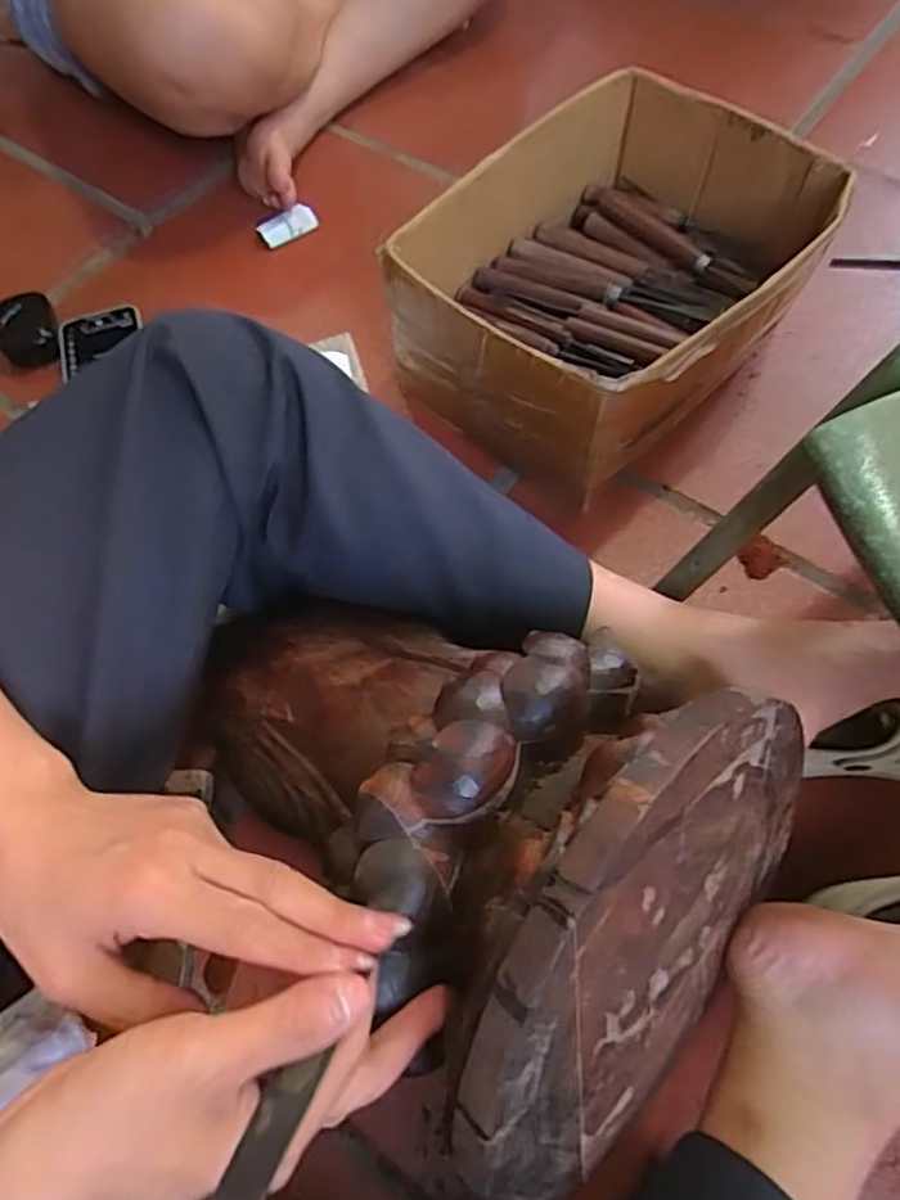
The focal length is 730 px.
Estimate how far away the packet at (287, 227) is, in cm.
79.3
